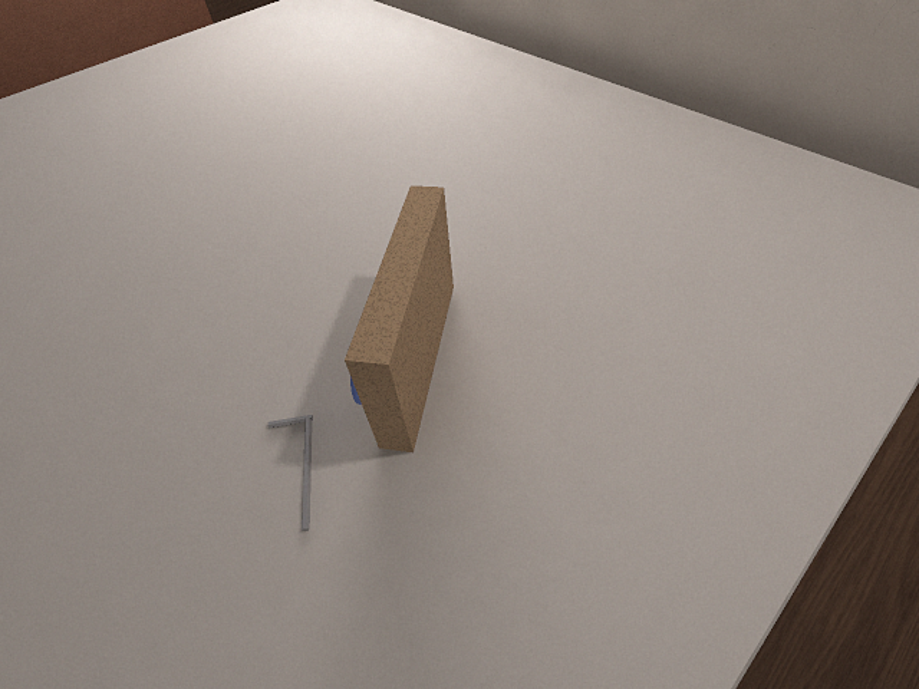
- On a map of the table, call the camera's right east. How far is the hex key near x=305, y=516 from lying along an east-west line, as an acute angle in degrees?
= 81
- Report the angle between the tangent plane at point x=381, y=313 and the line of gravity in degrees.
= 90
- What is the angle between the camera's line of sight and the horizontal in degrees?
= 51
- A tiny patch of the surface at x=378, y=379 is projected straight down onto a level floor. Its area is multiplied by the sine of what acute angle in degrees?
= 0
